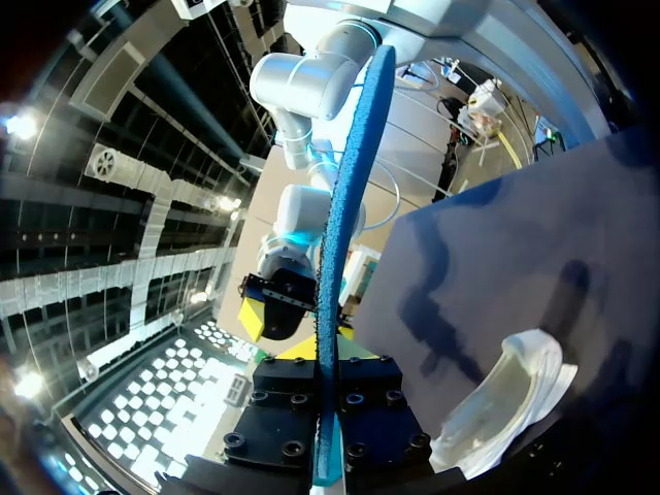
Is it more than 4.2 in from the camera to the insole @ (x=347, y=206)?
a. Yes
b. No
b.
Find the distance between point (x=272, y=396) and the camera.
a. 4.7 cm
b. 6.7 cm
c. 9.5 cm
b.
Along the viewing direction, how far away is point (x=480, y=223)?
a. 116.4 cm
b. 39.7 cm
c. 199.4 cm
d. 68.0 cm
b.
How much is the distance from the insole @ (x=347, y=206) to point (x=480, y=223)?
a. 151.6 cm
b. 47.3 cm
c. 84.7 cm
b.
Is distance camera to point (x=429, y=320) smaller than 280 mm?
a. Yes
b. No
b.
